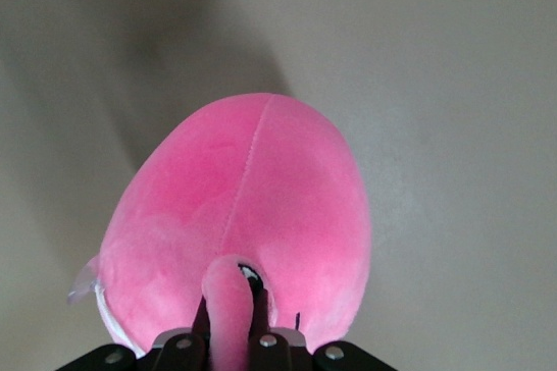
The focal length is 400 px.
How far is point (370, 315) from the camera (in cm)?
44.0
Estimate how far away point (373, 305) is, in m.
0.437
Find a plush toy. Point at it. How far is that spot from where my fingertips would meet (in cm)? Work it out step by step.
Where the fingertips would meet: at (235, 310), depth ≈ 16.4 cm
Plush toy: at (253, 184), depth ≈ 19.1 cm
Ahead = object depth - fingertip depth = 19.1 - 16.4 = 2.7 cm
Right of the fingertips ≈ 0.7 cm
Down from the fingertips ≈ -5.1 cm
Straight-line distance = √(ahead² + right² + down²) = √(2.7² + 0.7² + (-5.1)²) = 5.8 cm
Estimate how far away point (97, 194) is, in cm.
43.7
